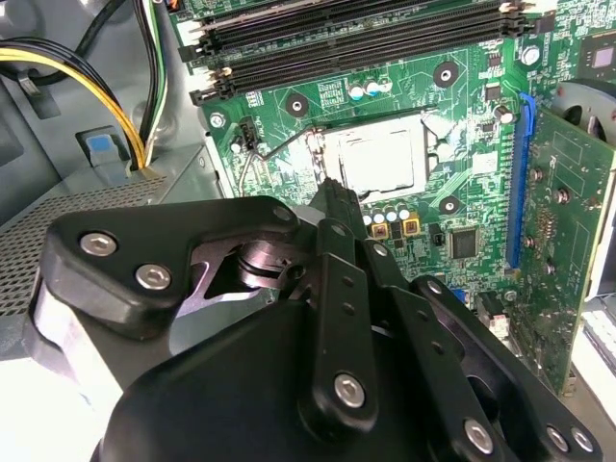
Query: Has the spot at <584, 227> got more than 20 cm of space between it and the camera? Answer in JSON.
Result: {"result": false}
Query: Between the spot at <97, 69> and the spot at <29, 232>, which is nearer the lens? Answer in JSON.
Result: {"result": "spot at <29, 232>"}
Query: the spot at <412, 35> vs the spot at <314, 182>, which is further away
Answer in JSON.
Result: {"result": "spot at <314, 182>"}
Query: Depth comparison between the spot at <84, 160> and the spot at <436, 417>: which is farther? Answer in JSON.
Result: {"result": "spot at <84, 160>"}
